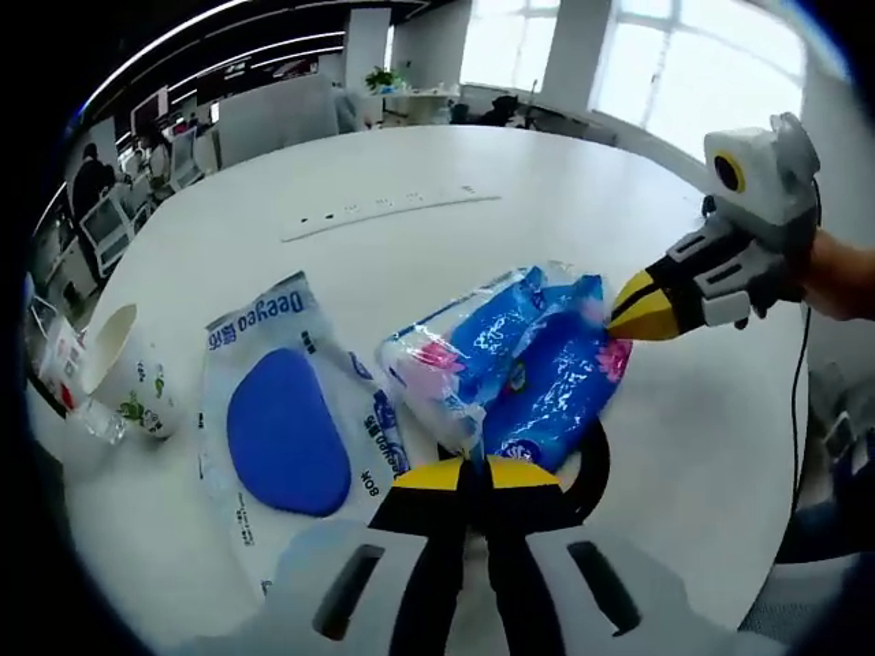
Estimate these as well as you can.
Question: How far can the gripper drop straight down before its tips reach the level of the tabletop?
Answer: 3.3 centimeters

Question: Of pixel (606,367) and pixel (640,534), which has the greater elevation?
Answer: pixel (606,367)

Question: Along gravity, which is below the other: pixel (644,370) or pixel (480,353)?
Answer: pixel (644,370)

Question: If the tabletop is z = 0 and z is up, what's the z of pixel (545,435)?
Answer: 3.3 centimeters

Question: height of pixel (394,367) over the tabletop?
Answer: 4.4 centimeters

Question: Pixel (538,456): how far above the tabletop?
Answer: 3.2 centimeters

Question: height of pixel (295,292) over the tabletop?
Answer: 2.2 centimeters

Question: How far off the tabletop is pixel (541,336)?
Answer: 4.8 centimeters

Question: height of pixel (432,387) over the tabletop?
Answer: 4.6 centimeters

